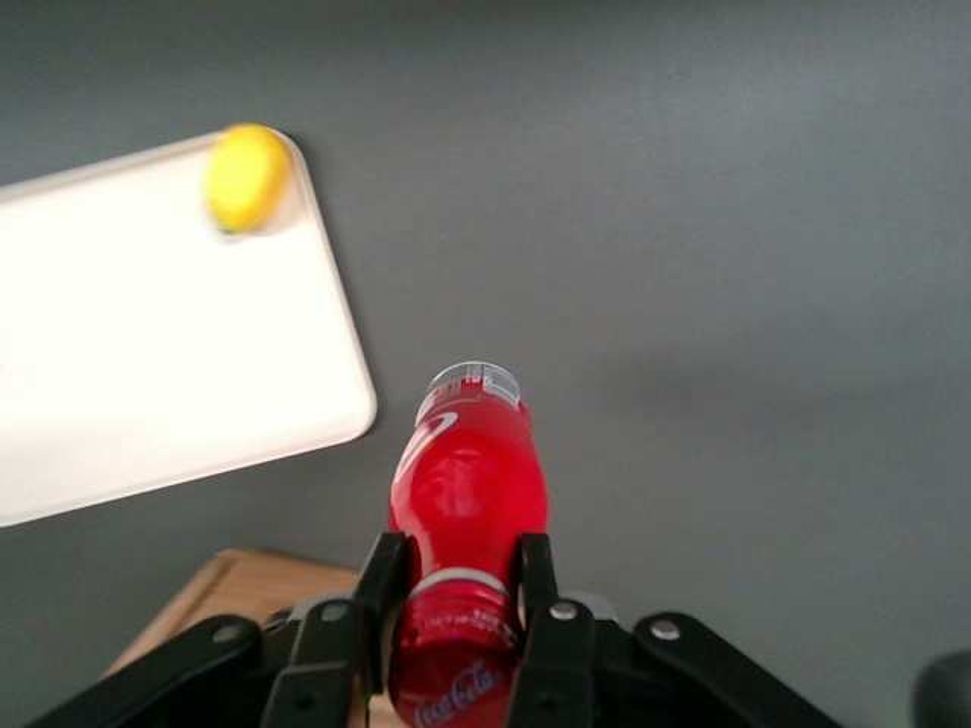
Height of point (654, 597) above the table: 0.0 inches
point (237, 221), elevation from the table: 1.8 inches
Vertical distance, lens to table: 19.6 inches
